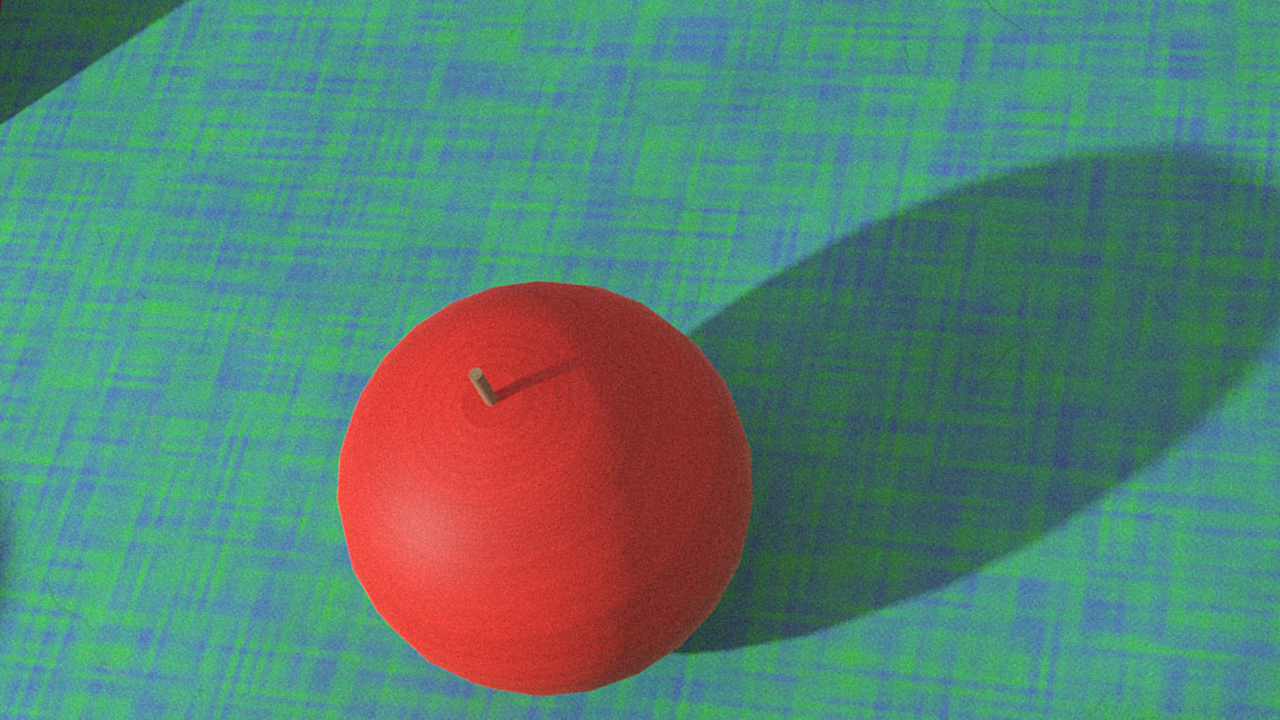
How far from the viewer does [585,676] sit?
1.411 feet

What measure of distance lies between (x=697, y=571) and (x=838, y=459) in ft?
0.21

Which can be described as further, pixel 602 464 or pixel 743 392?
pixel 743 392

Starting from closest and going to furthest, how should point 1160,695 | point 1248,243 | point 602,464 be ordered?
1. point 602,464
2. point 1160,695
3. point 1248,243

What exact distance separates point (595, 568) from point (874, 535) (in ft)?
0.26

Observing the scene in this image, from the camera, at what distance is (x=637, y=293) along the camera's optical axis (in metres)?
0.51

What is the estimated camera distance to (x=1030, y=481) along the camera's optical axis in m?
0.47

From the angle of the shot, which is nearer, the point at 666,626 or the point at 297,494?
the point at 666,626

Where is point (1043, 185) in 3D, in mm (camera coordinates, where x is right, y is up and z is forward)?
(89, 38, 500)

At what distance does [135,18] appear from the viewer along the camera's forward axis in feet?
1.93

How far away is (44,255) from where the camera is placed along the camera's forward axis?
0.56 meters

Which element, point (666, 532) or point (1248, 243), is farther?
point (1248, 243)

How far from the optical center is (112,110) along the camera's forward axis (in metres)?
0.57

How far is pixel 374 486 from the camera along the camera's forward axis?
0.42 meters

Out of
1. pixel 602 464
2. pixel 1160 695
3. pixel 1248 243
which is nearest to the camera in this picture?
pixel 602 464

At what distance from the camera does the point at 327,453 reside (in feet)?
1.67

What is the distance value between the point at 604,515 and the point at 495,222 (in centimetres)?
13.5

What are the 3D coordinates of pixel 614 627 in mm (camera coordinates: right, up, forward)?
(-5, -49, 420)

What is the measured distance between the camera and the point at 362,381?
20.35 inches

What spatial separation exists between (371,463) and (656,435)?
54 mm

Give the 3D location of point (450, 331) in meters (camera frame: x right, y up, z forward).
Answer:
(-0.036, 0.005, 0.432)

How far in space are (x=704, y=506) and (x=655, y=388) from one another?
0.02 m
